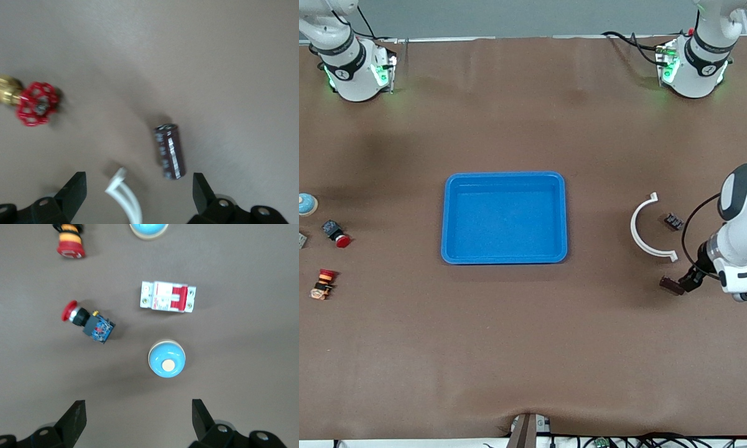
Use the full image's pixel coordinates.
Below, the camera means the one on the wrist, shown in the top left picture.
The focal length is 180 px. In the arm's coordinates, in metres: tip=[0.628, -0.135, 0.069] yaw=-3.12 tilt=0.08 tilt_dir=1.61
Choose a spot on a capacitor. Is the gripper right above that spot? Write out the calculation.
Capacitor: pixel (169, 150)
Going straight down, the gripper lands at: (143, 151)
Error right in the picture ≈ 0.032 m
Error up in the picture ≈ 0.012 m
Picture right, in the arm's axes = (cos(yaw), sin(yaw)) = (cos(-3.12), sin(-3.12)) = (-1.000, -0.022)
Picture up, in the arm's axes = (-sin(yaw), cos(yaw)) = (0.022, -1.000)
Move = error right · picture right + error up · picture up = 0.032 · (-1.000, -0.022) + 0.012 · (0.022, -1.000) = (-0.032, -0.013) m
New position = tip + move = (0.628, -0.135) + (-0.032, -0.013) = (0.596, -0.148) m
Length of the move = √((-0.032)² + (-0.013)²) = 0.035 m
Lined up (within 0.02 m)? 0.035 ≥ 0.02, so no
